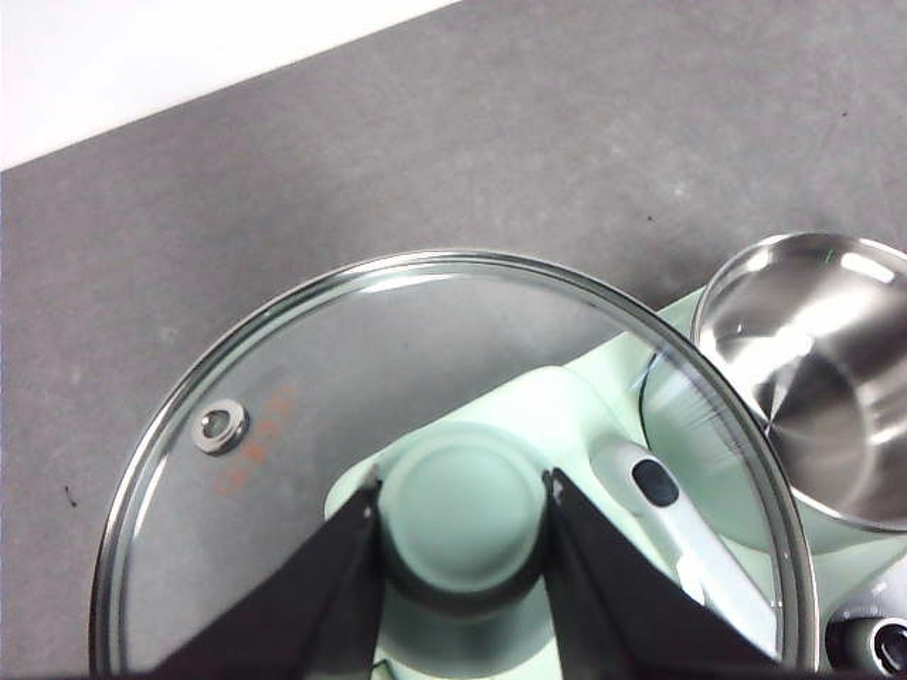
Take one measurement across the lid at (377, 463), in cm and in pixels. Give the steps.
Actual size ≈ 15.1 cm
Endpoints: (129, 463), (774, 463)
Size in the image = 774 - 129 = 645 px
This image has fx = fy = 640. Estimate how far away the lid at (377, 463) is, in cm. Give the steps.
Distance from the camera = focal length · actual size / size in the image = 640 · 15.1 / 645 = 15.0 cm
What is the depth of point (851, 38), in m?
0.616
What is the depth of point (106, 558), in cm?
14.1
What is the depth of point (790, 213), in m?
0.523
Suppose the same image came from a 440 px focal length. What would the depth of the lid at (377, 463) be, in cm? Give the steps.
Distance from the camera = focal length · actual size / size in the image = 440 · 15.1 / 645 = 10.3 cm
